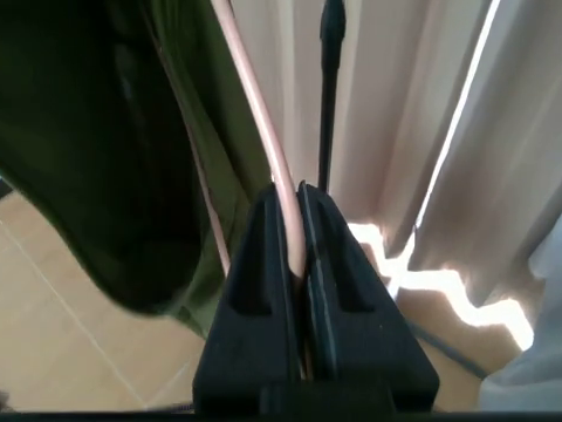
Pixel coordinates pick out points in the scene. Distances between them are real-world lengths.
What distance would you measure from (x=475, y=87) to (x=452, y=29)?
0.105 metres

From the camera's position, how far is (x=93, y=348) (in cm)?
108.5

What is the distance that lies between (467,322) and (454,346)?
76 mm

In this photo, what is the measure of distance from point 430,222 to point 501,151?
0.327 metres

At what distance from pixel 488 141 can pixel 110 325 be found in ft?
3.585

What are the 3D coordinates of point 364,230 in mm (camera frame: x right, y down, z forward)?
(259, 60, 1208)

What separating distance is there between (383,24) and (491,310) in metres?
0.789

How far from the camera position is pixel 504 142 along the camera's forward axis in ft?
2.300

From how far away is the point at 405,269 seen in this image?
1134 mm

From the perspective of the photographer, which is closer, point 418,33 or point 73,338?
point 418,33

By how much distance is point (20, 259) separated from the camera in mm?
1296

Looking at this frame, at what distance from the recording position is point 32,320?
115.4cm

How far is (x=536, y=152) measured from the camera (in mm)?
658

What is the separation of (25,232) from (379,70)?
4.426 ft

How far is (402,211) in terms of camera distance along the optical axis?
1067mm

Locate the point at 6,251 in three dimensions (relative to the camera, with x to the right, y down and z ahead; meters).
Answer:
(-0.995, 0.147, 1.321)

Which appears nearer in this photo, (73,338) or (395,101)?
(395,101)

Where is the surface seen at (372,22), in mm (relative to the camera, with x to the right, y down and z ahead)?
(160, -329, 672)

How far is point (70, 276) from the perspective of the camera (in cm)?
124.0

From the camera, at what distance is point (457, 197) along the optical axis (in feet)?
2.894
